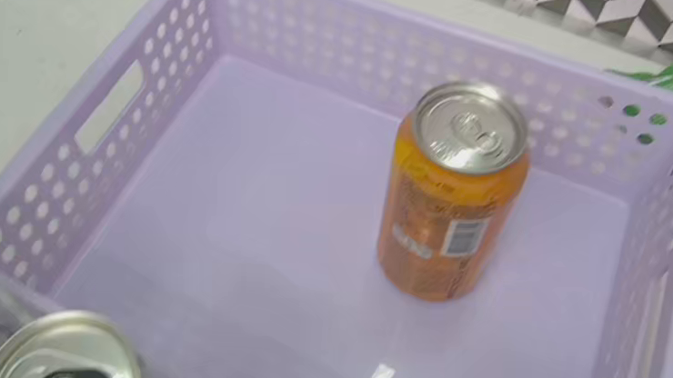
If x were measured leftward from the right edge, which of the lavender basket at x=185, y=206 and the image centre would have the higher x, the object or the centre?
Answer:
the object
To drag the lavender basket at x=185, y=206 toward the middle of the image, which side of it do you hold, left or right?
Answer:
right
